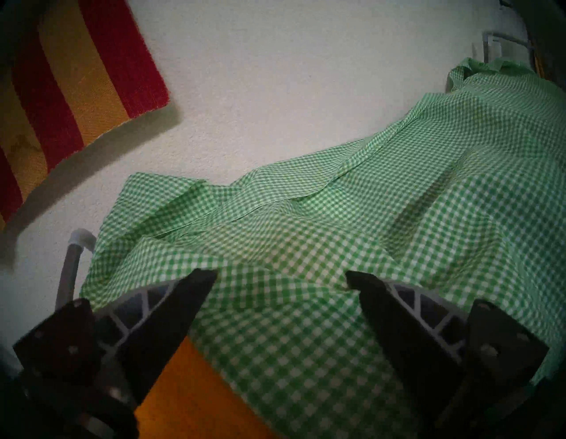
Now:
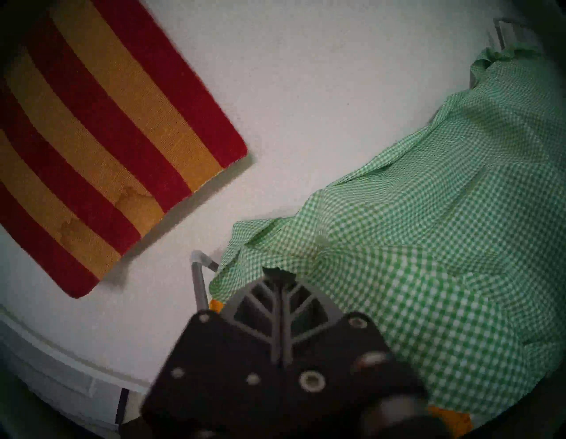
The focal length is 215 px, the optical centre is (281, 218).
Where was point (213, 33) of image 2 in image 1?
out of view
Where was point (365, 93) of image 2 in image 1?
[332, 68]
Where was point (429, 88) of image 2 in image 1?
[403, 83]
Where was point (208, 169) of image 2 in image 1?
[110, 119]
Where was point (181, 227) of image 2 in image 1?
[75, 197]
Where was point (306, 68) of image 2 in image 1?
[265, 19]
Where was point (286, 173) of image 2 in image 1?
[224, 145]
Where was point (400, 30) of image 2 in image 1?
[381, 11]
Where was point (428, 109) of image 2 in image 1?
[399, 107]
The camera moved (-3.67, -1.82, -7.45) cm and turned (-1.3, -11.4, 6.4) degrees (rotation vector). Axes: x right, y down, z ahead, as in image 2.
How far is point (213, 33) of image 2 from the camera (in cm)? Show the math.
Match in image 1: out of view, so can't triangulate
Depth ≈ 22.2 cm
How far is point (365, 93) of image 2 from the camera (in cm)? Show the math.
Match in image 1: (332, 68)
Lens distortion: too large to triangulate
Depth ≈ 32.4 cm
